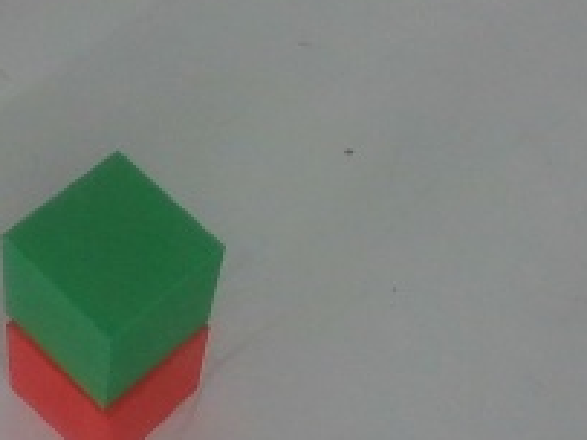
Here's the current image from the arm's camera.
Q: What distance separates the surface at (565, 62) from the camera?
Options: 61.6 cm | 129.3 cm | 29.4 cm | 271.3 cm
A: 61.6 cm
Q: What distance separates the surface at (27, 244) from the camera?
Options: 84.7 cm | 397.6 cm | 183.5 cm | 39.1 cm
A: 39.1 cm
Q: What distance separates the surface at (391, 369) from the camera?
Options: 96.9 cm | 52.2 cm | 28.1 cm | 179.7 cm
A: 52.2 cm
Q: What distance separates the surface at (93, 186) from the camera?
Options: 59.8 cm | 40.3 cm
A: 40.3 cm
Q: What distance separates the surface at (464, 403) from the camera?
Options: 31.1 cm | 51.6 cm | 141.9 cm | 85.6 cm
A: 51.6 cm
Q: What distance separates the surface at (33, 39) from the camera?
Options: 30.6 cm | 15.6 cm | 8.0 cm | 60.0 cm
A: 60.0 cm
